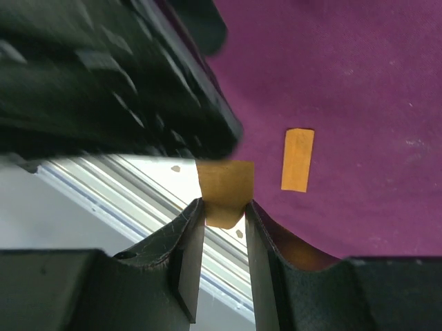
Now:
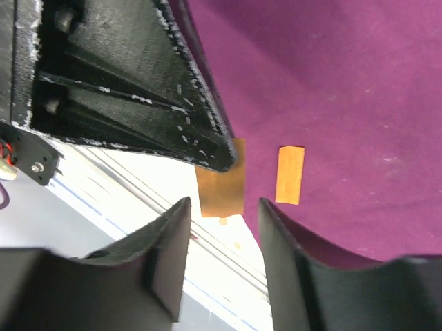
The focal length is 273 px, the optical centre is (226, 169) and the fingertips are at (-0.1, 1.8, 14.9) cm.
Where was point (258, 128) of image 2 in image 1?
[263, 109]
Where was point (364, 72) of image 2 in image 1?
[390, 39]
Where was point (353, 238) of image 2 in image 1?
[365, 228]
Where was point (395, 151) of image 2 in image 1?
[419, 133]
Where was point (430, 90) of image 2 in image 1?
out of view
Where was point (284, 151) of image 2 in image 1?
[291, 134]
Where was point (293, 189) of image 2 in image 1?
[301, 175]
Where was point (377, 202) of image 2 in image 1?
[395, 189]
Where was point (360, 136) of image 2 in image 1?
[380, 117]
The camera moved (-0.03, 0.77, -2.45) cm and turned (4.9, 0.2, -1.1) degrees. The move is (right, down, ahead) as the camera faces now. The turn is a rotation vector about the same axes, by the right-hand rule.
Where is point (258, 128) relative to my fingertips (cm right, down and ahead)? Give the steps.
Same point in image 1: (263, 109)
Lens distortion: small
Corrected for the turn = (263, 109) rotated by (-4.9, -0.2, 1.1) degrees = (262, 134)
Disparity in y = 134 - 128 = 6 px, too small to triangulate
Estimated depth ≈ 22.9 cm
Right of the camera = (x - centre x) · depth / focal length = (258 - 226) · 22.9 / 273 = 2.7 cm
Down from the camera = (y - centre y) · depth / focal length = (128 - 169) · 22.9 / 273 = -3.4 cm
Offset = (right, down, depth) - fingertips = (2.7, -3.4, 22.9) - (-0.1, 1.8, 14.9) = (2.8, -5.2, 8.0) cm
Between the fingers? no
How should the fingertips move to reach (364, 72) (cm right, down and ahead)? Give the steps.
Same point in image 1: (390, 39)
Lens distortion: small
Corrected for the turn = (390, 39) rotated by (-4.9, -0.2, 1.1) degrees = (385, 70)
Disparity in x = 385 - 364 = 21 px
Pixels from centre = 385 - 226 = 159 px
Depth = (focal length · move right - pixels from centre · move ahead) / disparity = (273 · (-0.03) - 159 · (-2.45)) / 21 = (-8.19 - (-389.55)) / 21 = 381.36 / 21 = 18.2 cm
Right of the camera ≈ 9.4 cm
Down from the camera ≈ -6.6 cm
Offset = (right, down, depth) - fingertips = (9.4, -6.6, 18.2) - (-0.1, 1.8, 14.9) = (9.5, -8.4, 3.3) cm
Between the fingers? no
